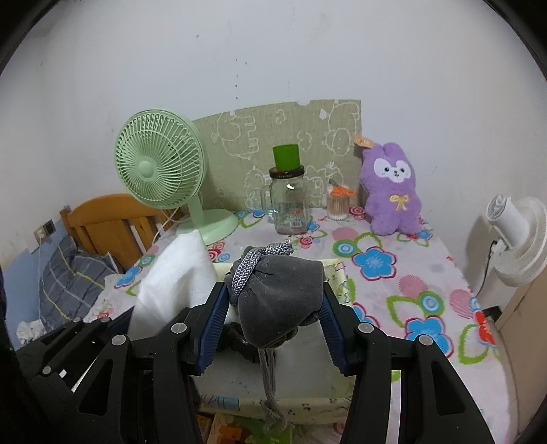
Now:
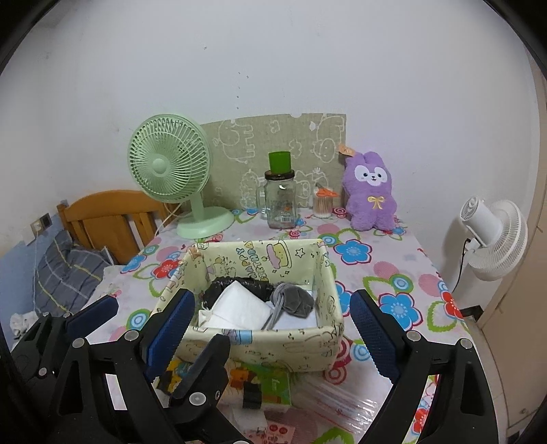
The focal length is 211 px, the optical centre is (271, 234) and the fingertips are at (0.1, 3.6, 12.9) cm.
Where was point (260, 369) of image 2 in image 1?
[257, 425]
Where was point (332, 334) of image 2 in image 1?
[348, 408]
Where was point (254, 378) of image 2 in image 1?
[249, 437]
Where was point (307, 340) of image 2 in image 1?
[318, 413]
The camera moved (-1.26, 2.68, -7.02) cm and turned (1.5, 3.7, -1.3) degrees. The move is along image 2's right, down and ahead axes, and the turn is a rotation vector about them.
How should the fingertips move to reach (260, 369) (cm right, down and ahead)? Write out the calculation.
Match in image 1: (257, 425)
Lens distortion: too large to triangulate
Estimated depth ≈ 19.2 cm
Right of the camera ≈ -1.2 cm
Down from the camera ≈ 14.5 cm
Offset = (right, down, depth) − fingertips = (-1.2, 14.5, 19.2) − (0.1, 3.6, 12.9) = (-1.3, 10.9, 6.3) cm
Between the fingers? no
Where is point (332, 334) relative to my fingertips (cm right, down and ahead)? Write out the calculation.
Match in image 1: (348, 408)
Lens distortion: too large to triangulate
Estimated depth ≈ 16.3 cm
Right of the camera ≈ 5.3 cm
Down from the camera ≈ 8.7 cm
Offset = (right, down, depth) − fingertips = (5.3, 8.7, 16.3) − (0.1, 3.6, 12.9) = (5.2, 5.1, 3.4) cm
Between the fingers? no
